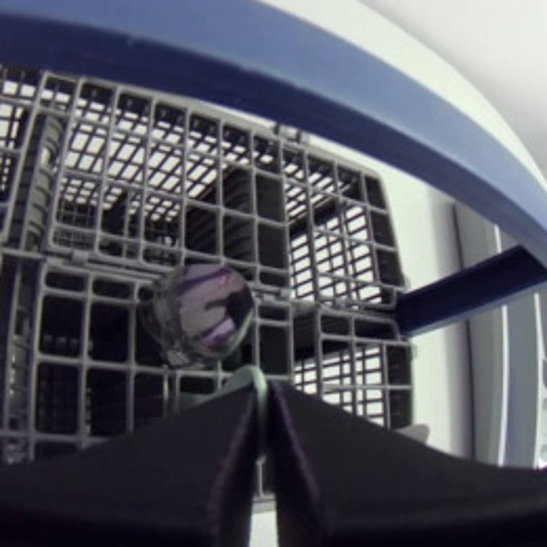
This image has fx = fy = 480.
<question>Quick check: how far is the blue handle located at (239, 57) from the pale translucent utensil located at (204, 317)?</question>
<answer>78 mm</answer>
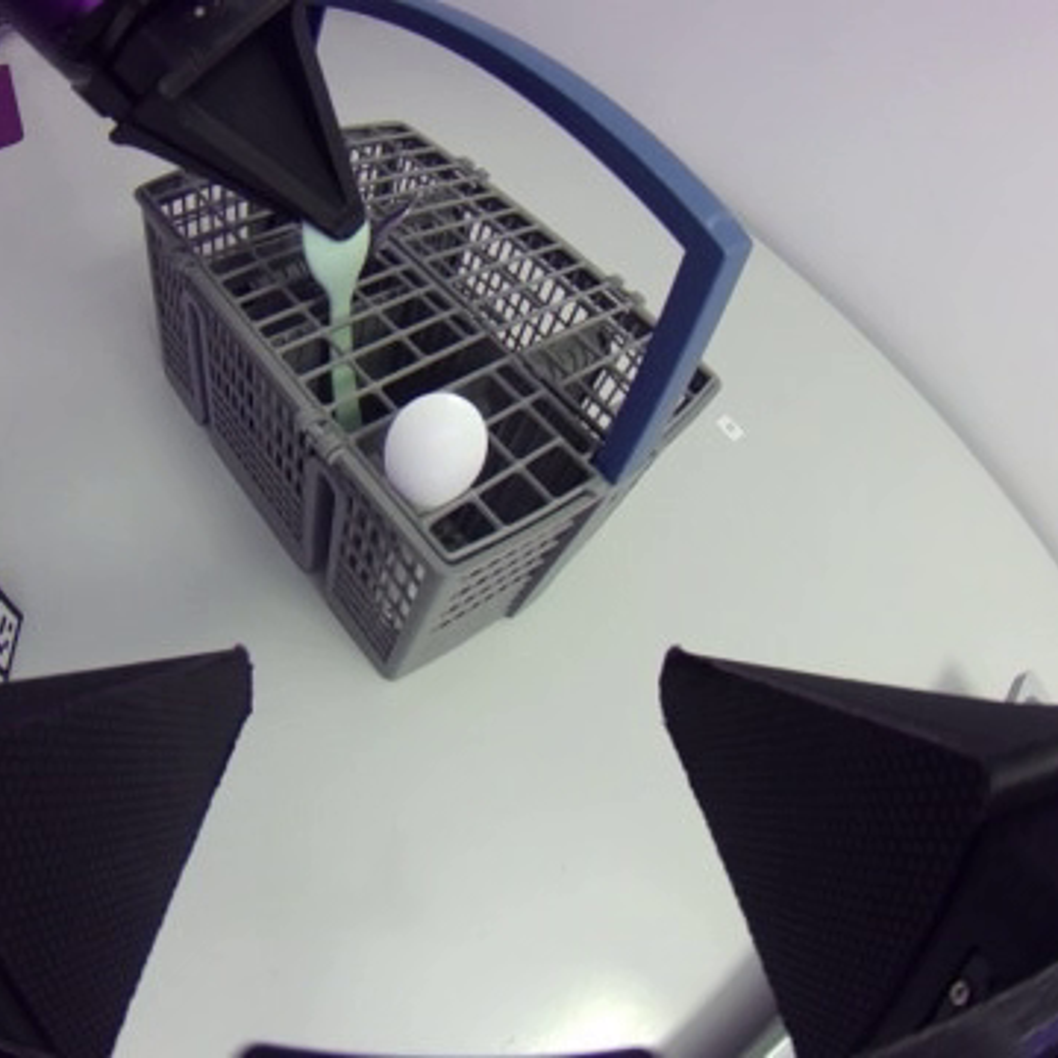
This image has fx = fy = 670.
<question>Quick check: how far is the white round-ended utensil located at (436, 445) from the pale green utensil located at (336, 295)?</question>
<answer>73 mm</answer>
